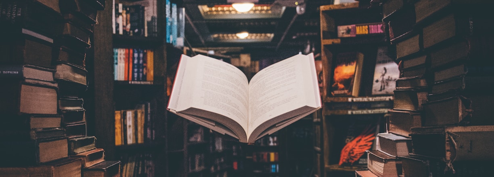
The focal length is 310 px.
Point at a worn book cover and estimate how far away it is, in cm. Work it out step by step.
Location: (358, 141)
Edge pixels: (347, 165), (369, 117)
Apparent size = √((369 - 347)² + (165 - 117)²) = 53 px
Actual size ≈ 21.1 cm
Depth = focal length × actual size / apparent size = 310 × 21.1 / 53 = 123.4 cm
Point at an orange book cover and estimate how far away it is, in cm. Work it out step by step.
Location: (346, 74)
Edge pixels: (342, 95), (352, 52)
Apparent size = √((352 - 342)² + (95 - 52)²) = 44 px
Actual size ≈ 17.0 cm
Depth = focal length × actual size / apparent size = 310 × 17.0 / 44 = 119.8 cm
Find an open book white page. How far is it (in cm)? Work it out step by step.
Location: (243, 98)
Edge pixels: (170, 95), (319, 95)
Apparent size = 319 - 170 = 149 px
Actual size ≈ 28.8 cm
Depth = focal length × actual size / apparent size = 310 × 28.8 / 149 = 59.9 cm
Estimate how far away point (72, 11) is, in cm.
56.6
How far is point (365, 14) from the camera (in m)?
1.218
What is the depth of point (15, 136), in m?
0.502
